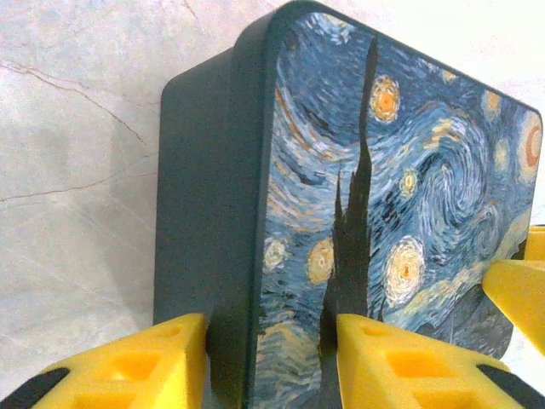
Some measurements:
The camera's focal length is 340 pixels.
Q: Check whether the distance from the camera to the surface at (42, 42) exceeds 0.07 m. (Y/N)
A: Y
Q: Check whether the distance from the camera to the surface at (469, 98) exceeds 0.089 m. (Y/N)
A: Y
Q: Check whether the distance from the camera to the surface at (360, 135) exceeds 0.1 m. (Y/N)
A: N
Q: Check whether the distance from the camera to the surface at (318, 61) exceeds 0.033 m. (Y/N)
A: Y
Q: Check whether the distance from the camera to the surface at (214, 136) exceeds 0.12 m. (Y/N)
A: N
